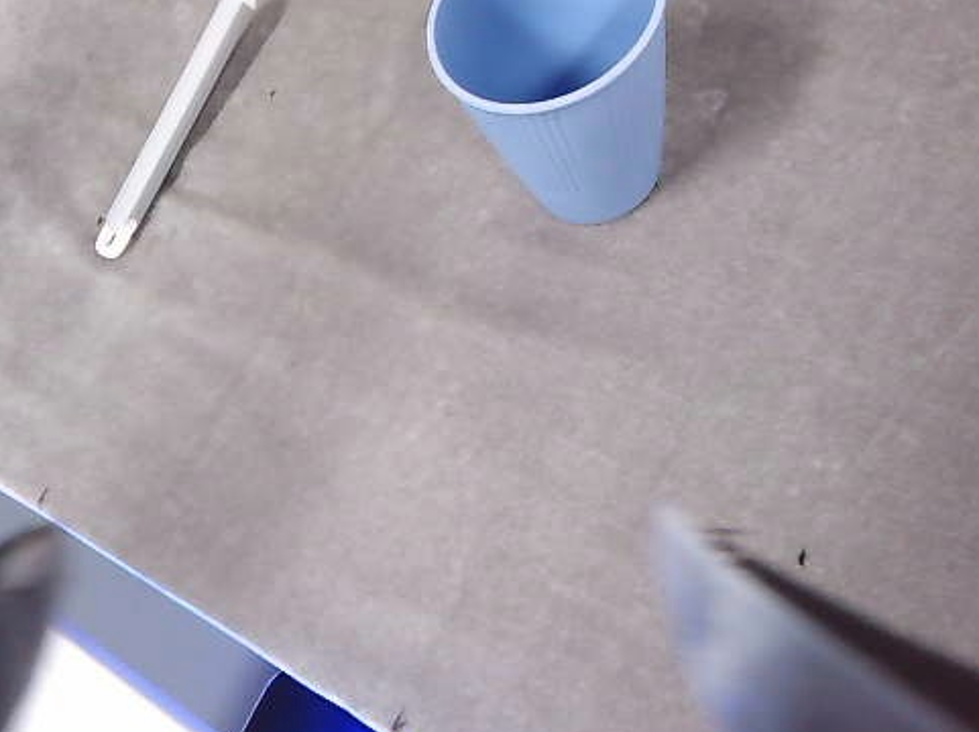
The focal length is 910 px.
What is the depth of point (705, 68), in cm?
40.5
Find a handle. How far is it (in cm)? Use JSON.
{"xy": [237, 9], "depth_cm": 51.6}
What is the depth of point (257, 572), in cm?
40.8
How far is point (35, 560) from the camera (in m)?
0.102
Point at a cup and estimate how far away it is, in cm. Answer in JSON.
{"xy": [548, 15], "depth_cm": 36.9}
